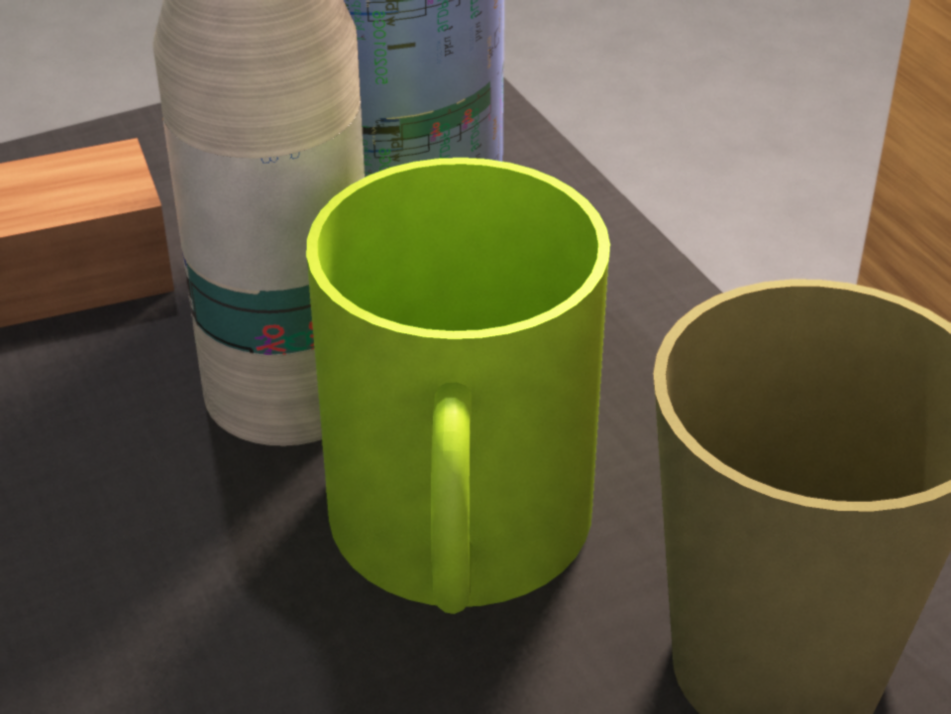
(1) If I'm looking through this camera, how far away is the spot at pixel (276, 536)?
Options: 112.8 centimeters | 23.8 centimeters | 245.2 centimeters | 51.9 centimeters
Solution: 51.9 centimeters
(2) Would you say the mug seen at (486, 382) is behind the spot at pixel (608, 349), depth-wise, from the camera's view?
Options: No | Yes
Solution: No
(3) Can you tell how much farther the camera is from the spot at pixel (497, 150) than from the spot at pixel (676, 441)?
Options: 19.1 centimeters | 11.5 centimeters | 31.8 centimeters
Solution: 19.1 centimeters
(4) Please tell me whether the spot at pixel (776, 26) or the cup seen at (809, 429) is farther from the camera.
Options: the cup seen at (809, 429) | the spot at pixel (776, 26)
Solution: the spot at pixel (776, 26)
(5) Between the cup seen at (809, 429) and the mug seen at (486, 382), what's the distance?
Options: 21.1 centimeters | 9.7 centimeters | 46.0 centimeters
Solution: 9.7 centimeters
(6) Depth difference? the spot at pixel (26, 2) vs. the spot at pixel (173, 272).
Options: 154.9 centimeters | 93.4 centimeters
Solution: 154.9 centimeters
